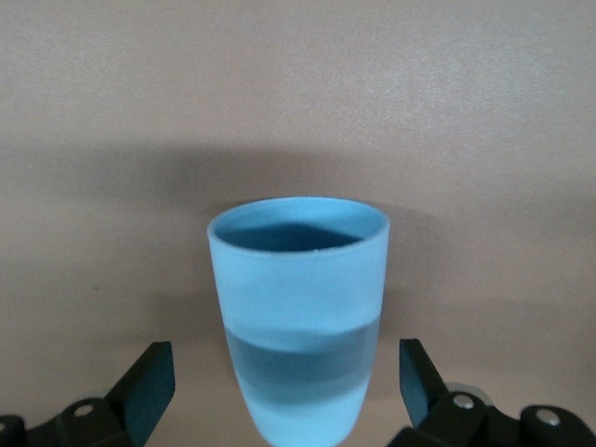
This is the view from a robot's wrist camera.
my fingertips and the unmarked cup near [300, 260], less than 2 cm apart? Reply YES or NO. NO
